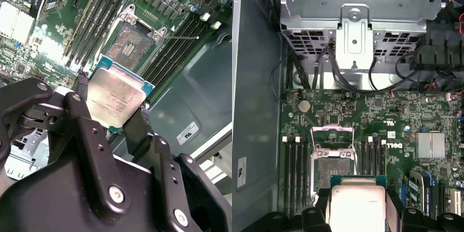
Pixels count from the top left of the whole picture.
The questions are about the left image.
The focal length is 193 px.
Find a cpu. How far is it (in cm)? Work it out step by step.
Pixel: (117, 99)
Opposite edges: (89, 81), (135, 109)
Apparent size = √((135 − 89)² + (109 − 81)²) = 54 px
Physical size ≈ 4.2 cm
Depth = focal length × physical size / apparent size = 193 × 4.2 / 54 = 15.0 cm
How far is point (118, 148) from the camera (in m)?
0.380
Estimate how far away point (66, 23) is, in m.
0.270
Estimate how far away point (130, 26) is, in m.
0.266
